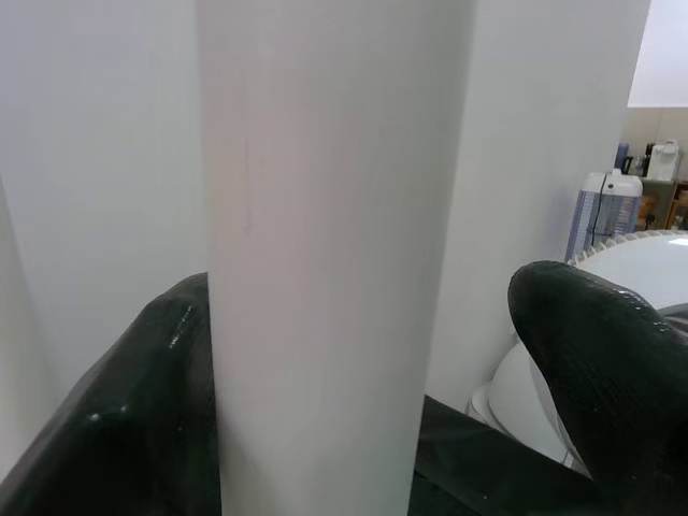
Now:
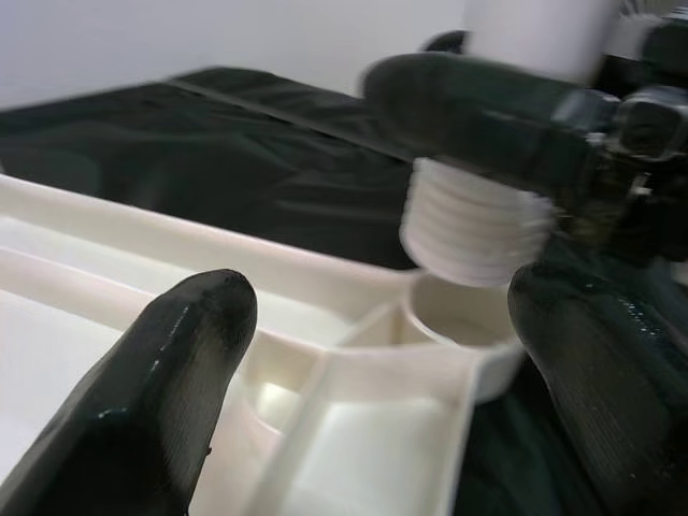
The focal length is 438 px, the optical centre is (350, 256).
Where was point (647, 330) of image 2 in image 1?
on the gripper
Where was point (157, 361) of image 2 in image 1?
on the gripper
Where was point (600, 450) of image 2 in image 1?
on the gripper
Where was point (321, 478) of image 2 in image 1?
out of view
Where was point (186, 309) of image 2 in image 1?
on the gripper
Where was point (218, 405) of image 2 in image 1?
on the gripper
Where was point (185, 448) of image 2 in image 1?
on the gripper
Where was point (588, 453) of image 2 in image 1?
on the gripper
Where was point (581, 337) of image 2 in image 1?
on the gripper
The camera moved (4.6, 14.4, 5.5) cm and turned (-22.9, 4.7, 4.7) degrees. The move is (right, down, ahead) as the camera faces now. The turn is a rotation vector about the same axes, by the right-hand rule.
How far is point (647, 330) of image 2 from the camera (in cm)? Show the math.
Same point in image 1: it moves with the camera, so can't triangulate
Estimated depth ~ 6.4 cm
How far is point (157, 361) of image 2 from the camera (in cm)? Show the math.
Same point in image 1: it moves with the camera, so can't triangulate
Estimated depth ~ 6.0 cm
